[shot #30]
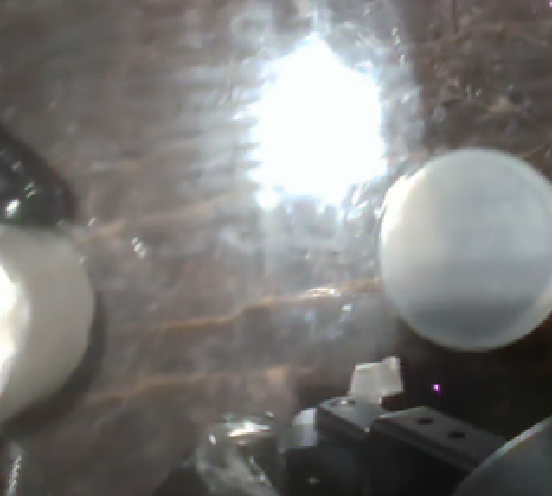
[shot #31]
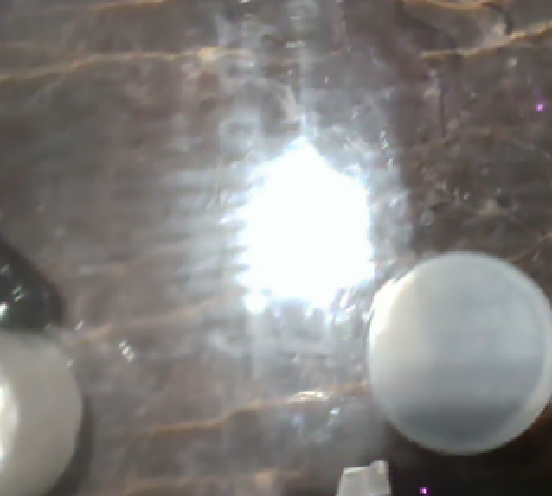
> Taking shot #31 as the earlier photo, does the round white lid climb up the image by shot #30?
Yes
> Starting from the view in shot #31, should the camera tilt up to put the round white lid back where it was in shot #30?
No
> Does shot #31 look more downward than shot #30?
No
